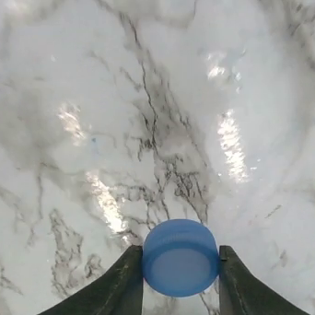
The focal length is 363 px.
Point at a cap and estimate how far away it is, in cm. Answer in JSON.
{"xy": [179, 260], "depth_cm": 13.7}
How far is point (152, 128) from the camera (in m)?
0.219
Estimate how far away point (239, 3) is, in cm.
19.5
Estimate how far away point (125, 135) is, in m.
0.220
